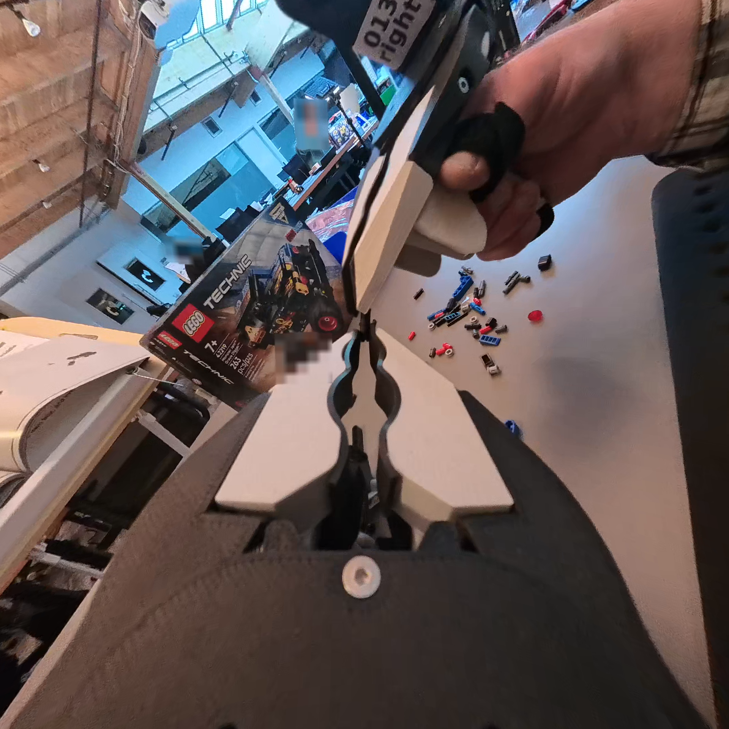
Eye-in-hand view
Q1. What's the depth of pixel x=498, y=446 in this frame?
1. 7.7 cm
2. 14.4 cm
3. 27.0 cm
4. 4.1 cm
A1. 1. 7.7 cm

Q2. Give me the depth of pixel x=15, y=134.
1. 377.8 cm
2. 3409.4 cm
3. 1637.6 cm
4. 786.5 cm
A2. 1. 377.8 cm

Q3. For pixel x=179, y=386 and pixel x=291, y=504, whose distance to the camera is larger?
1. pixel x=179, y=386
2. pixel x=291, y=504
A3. 1. pixel x=179, y=386

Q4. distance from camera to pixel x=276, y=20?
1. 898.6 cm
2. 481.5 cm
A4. 2. 481.5 cm

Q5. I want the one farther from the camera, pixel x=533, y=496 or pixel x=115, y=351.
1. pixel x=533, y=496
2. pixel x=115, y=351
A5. 2. pixel x=115, y=351

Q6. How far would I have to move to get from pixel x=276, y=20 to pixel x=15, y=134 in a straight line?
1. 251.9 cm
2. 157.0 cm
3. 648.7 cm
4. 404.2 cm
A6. 4. 404.2 cm

